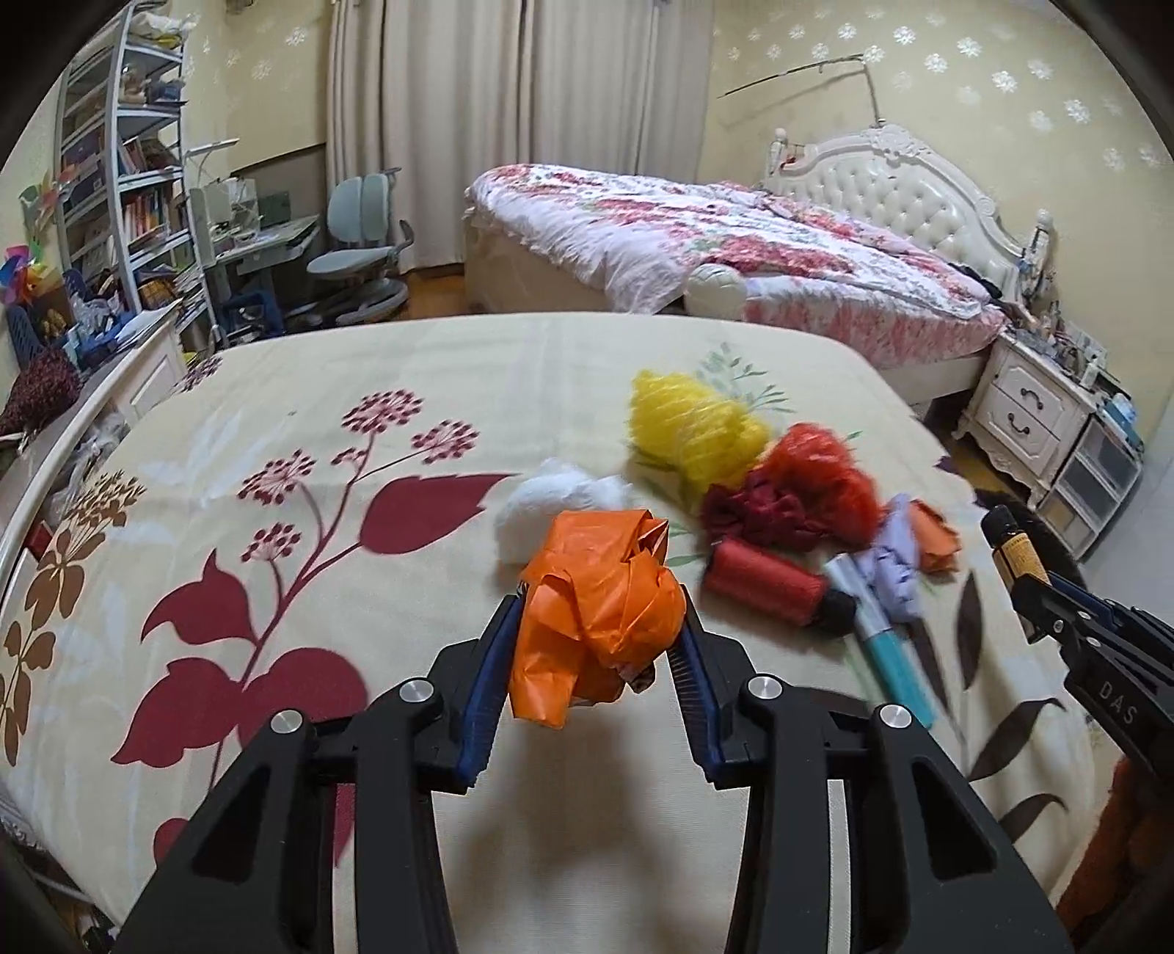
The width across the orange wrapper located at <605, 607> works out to 3.4 cm.
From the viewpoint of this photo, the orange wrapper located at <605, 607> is 9.3 cm away.
